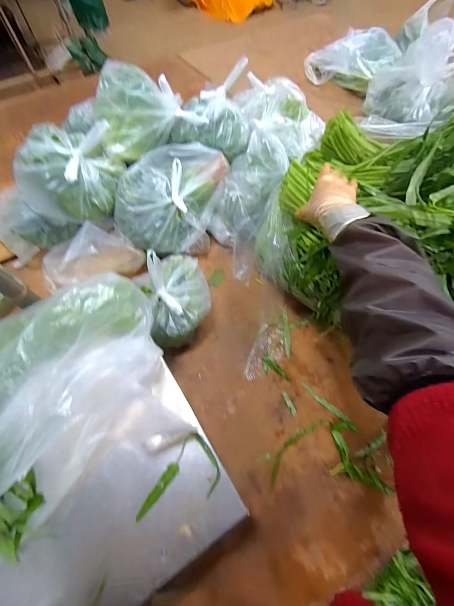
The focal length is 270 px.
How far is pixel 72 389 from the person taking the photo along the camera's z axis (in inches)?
13.40

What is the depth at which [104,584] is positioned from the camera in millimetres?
332

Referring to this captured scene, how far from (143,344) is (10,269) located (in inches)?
21.75

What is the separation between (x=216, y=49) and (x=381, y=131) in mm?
1246

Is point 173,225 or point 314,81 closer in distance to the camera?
point 173,225

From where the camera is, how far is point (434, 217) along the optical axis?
362 mm

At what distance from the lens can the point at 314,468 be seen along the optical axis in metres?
0.495

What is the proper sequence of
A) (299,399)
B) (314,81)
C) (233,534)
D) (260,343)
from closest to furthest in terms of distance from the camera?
1. (233,534)
2. (299,399)
3. (260,343)
4. (314,81)

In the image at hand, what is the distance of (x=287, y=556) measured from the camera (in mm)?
435

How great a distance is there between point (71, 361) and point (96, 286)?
0.462ft

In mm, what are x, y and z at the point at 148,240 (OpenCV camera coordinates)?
(-198, -157, 674)

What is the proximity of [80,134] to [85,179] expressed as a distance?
0.141 metres

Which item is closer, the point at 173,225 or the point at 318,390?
the point at 318,390

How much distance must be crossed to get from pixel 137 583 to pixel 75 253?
0.607 meters

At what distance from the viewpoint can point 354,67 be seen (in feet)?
3.488

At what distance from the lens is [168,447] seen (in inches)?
15.92

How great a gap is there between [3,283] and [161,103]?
567 mm

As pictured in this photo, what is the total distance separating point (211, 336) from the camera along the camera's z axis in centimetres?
63.5

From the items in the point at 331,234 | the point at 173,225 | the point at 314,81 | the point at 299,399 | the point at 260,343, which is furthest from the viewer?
the point at 314,81

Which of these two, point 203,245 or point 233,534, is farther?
point 203,245

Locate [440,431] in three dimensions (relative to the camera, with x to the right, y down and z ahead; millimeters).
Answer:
(139, 84, 175)

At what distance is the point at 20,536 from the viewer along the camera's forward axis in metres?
0.336

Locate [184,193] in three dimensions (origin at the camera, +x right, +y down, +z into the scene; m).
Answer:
(-0.104, -0.269, 0.659)
